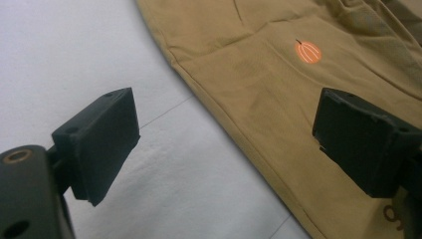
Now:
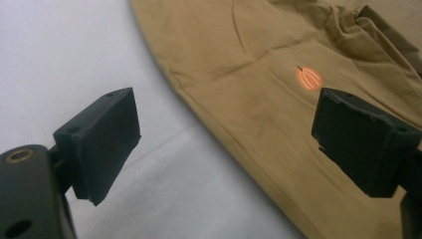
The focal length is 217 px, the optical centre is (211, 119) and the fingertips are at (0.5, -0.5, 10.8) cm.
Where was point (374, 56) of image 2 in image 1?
[376, 29]
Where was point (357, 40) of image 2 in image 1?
[359, 13]
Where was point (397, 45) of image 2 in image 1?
[400, 17]
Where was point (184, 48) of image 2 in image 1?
[181, 22]
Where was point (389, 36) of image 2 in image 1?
[392, 8]
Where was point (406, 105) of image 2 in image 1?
[408, 77]
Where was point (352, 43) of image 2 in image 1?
[354, 16]
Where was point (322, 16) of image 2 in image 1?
out of view
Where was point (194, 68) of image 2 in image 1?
[191, 41]
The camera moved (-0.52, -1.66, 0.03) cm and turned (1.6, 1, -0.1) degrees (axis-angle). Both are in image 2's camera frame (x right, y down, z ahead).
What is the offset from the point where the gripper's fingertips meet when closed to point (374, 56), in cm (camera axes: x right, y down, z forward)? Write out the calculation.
Same point in image 1: (376, 29)
Lens distortion: small
With the camera's turn undone = (376, 29) rotated by (-1.6, -1, 0.1) degrees = (368, 37)
Disparity in y = 37 - 56 = -19 px
Pixels from centre = 37 - 119 = -82 px
Depth = (focal length * move down - pixels from centre * move ahead) / disparity = (217 * (-1.66) - (-82) * 0.03) / (-19) = (-360.22 - (-2.46)) / (-19) = -357.76 / (-19) = 18.8 cm
Right of the camera ~ 14.4 cm
Down from the camera ~ -5.6 cm
Offset = (right, down, depth) - fingertips = (14.4, -5.6, 18.8) - (0.5, -0.5, 10.8) = (13.9, -5.1, 8.0) cm
Between the fingers? no
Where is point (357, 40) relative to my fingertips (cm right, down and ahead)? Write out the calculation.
Same point in image 1: (359, 13)
Lens distortion: small
With the camera's turn undone = (359, 13) rotated by (-1.6, -1, 0.1) degrees = (352, 22)
Disparity in y = 22 - 40 = -18 px
Pixels from centre = 22 - 119 = -97 px
Depth = (focal length * move down - pixels from centre * move ahead) / disparity = (217 * (-1.66) - (-97) * 0.03) / (-18) = (-360.22 - (-2.91)) / (-18) = -357.31 / (-18) = 19.9 cm
Right of the camera ~ 13.7 cm
Down from the camera ~ -7.3 cm
Offset = (right, down, depth) - fingertips = (13.7, -7.3, 19.9) - (0.5, -0.5, 10.8) = (13.2, -6.8, 9.1) cm
Between the fingers? no
